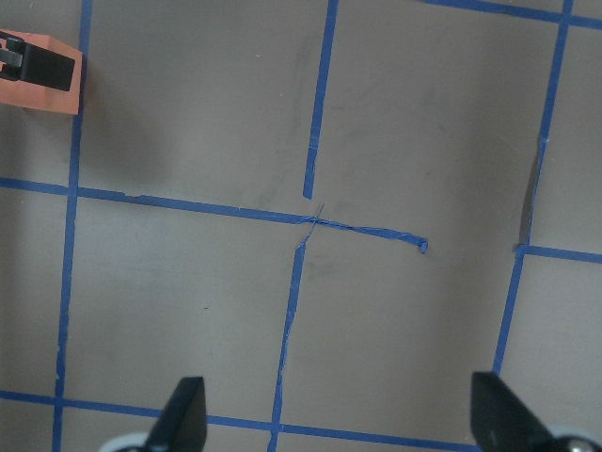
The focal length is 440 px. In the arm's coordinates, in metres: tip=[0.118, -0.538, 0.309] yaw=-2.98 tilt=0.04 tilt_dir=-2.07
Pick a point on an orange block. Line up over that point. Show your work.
Orange block: at (25, 94)
Where the gripper would land: (309, 260)
Offset right in the picture: about -0.249 m
Offset up in the picture: about 0.166 m
Picture right, in the arm's axes = (cos(yaw), sin(yaw)) = (cos(-2.98), sin(-2.98)) = (-0.987, -0.161)
Picture up, in the arm's axes = (-sin(yaw), cos(yaw)) = (0.161, -0.987)
Move = offset right * picture right + offset up * picture up = -0.249 * (-0.987, -0.161) + 0.166 * (0.161, -0.987) = (0.272, -0.124) m
Goal = tip + move = (0.118, -0.538) + (0.272, -0.124) = (0.390, -0.662) m
Length of the move = sqrt(0.272^2 + (-0.124)^2) = 0.299 m
Lined up before the move (within 0.02 m)? 0.299 >= 0.02, so no
